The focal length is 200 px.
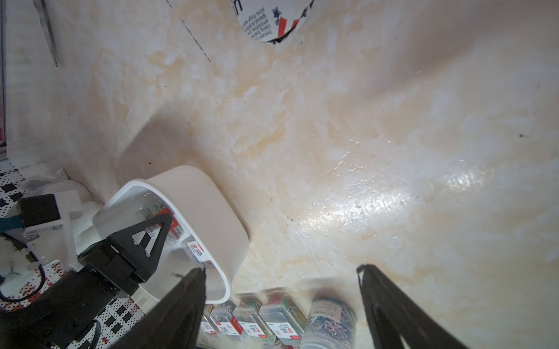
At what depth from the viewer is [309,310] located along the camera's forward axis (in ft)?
0.930

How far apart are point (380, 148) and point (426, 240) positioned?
0.294 feet

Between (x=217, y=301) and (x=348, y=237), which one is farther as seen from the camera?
(x=217, y=301)

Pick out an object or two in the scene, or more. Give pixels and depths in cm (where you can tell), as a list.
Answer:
- printed cylinder (272, 21): 12.1 cm
- round clear tub (330, 323)

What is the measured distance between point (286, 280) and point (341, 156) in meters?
0.192

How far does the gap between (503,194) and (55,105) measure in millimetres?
594

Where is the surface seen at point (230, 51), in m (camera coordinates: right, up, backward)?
(-0.045, 0.101, -0.175)

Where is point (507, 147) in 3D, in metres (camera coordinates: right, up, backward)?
(0.148, 0.015, -0.127)

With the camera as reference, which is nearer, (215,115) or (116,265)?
(215,115)

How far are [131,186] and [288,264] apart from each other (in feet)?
0.665

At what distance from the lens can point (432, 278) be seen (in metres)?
0.185

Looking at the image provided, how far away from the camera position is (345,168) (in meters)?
0.176

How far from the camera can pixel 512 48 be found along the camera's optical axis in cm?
11.0

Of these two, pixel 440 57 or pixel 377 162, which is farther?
pixel 377 162

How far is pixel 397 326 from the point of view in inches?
2.72

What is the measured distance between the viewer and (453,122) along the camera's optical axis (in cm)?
13.3

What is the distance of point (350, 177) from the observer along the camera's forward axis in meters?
0.177

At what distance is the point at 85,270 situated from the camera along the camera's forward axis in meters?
0.230
